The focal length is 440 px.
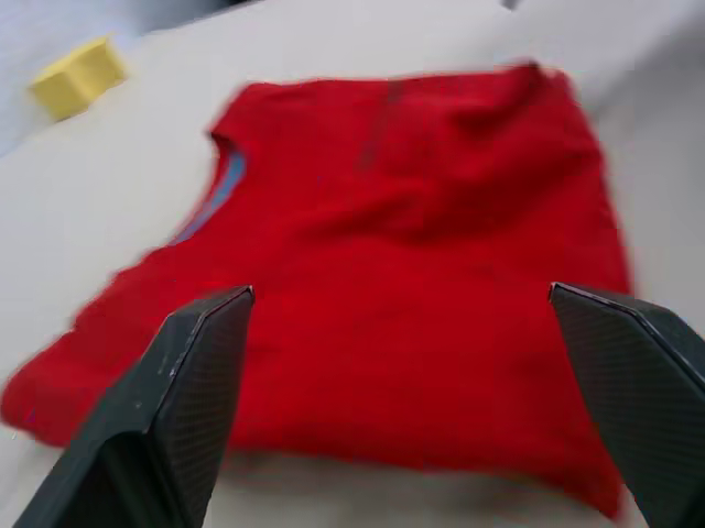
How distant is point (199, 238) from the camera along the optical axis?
22.9cm

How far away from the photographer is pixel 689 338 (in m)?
0.07

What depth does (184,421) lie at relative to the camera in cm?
6.2

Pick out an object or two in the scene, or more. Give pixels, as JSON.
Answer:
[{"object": "t-shirt", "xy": [408, 275]}]

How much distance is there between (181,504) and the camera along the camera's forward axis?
0.06 m

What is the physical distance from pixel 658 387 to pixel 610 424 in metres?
0.02

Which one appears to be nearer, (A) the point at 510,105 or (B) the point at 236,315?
(B) the point at 236,315

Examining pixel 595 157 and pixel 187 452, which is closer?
pixel 187 452

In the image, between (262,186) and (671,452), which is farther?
(262,186)

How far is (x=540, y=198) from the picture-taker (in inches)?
7.14

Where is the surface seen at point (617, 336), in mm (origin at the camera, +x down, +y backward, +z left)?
(13, -75, -46)

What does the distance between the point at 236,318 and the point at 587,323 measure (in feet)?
0.23

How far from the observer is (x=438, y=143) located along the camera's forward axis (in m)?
0.21

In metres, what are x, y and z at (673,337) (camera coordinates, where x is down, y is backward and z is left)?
(0.011, -0.066, -0.049)

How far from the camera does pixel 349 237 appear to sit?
0.630ft

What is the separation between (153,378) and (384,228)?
0.14 metres

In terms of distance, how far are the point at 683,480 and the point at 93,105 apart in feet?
2.34

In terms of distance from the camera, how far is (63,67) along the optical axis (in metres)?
0.54
